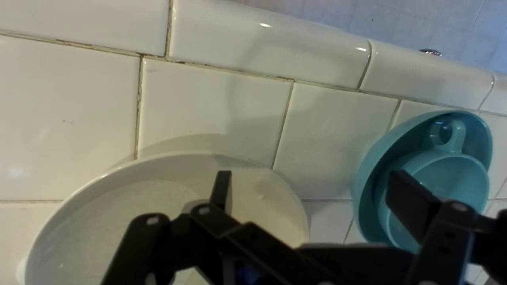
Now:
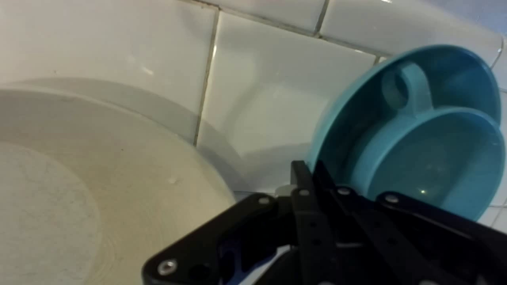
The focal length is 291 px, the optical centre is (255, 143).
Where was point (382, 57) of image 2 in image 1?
[403, 100]
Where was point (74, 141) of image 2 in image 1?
[204, 176]
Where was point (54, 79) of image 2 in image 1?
[189, 136]
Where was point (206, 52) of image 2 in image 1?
[283, 110]
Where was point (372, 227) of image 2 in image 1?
on the gripper
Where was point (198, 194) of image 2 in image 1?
[277, 205]
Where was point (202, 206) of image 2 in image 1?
[279, 213]
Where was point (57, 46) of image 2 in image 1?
[193, 115]
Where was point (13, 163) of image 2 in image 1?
[165, 191]
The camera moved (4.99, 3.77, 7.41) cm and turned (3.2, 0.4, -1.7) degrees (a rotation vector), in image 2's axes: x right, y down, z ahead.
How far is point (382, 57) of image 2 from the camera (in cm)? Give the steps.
Match in image 1: (403, 100)
Lens distortion: small
Without the rotation = (403, 100) rotated by (-3.2, -0.4, 1.7) degrees = (400, 121)
Shift in y = 121 - 57 = 64 px
Pixels from centre = 121 - 143 = -22 px
Depth = (focal length * move down - pixels from centre * move ahead) / shift = (291 * 3.77 - (-22) * 7.41) / 64 = (1097.07 - (-163.02)) / 64 = 1260.09 / 64 = 19.7 cm
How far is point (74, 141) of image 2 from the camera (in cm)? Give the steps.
Match in image 1: (204, 176)
Lens distortion: small
Without the rotation = (204, 176) rotated by (-3.2, -0.4, 1.7) degrees = (200, 191)
Shift in x = 200 - 74 = 126 px
Pixels from centre = 200 - 255 = -55 px
Depth = (focal length * move right - pixels from centre * move ahead) / shift = (291 * 4.99 - (-55) * 7.41) / 126 = (1452.09 - (-407.55)) / 126 = 1859.64 / 126 = 14.8 cm
